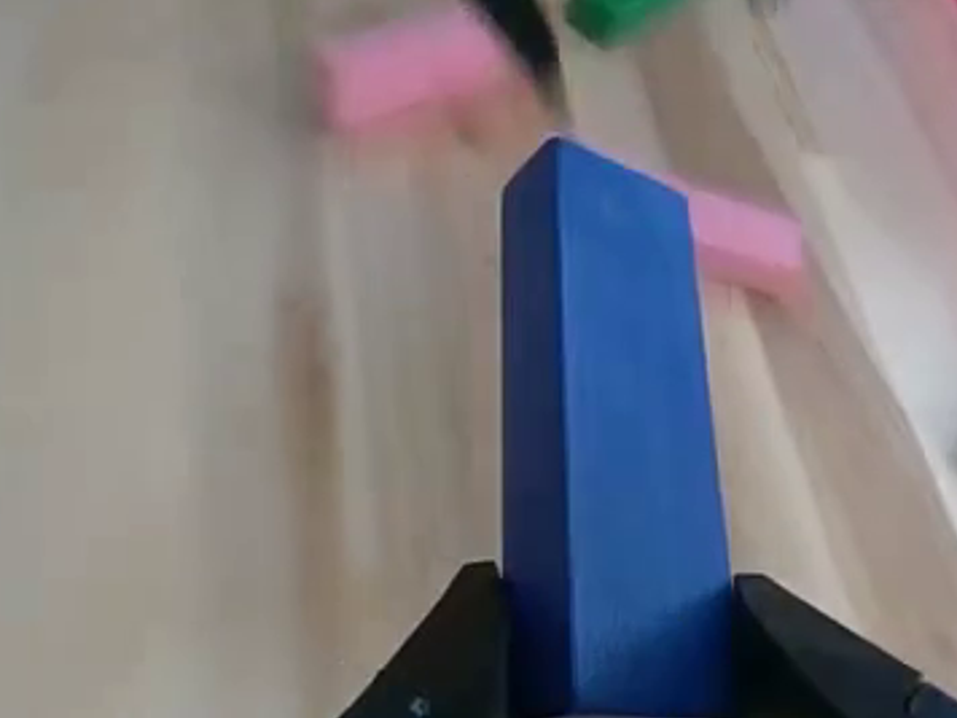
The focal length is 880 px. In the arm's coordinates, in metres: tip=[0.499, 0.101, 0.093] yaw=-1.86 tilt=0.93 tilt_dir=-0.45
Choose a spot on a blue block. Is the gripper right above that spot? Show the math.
Blue block: pixel (614, 404)
Spot straight below the gripper: (662, 609)
Gap right in the picture ≈ -0.010 m
Gap up in the picture ≈ 0.018 m
Picture right, in the arm's axes = (cos(yaw), sin(yaw)) = (cos(-1.86), sin(-1.86)) = (-0.285, -0.958)
Picture up, in the arm's axes = (-sin(yaw), cos(yaw)) = (0.958, -0.285)
Move = gap right × picture right + gap up × picture up = -0.010 × (-0.285, -0.958) + 0.018 × (0.958, -0.285) = (0.020, 0.004) m
Target = tip + move = (0.499, 0.101) + (0.020, 0.004) = (0.519, 0.105) m
Distance to move = √(0.020² + 0.004²) = 0.02040 m
Lined up (within 0.02 m)? 0.02040 ≥ 0.02, so no
